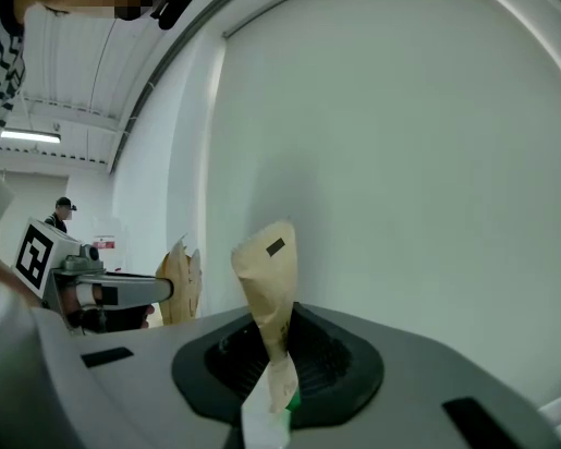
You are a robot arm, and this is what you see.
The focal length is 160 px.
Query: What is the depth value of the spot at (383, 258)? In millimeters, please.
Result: 315mm
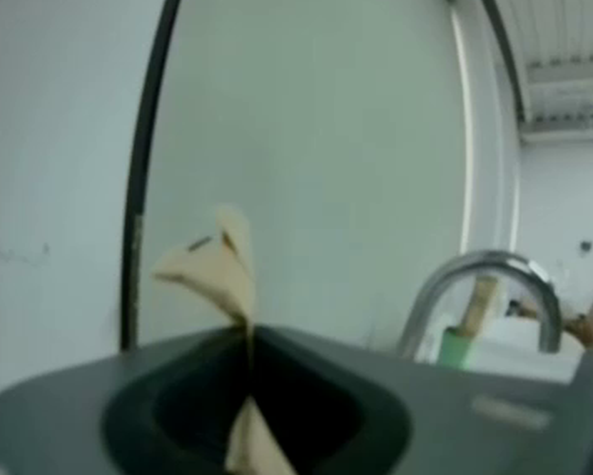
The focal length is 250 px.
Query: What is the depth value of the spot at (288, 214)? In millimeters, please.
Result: 390mm
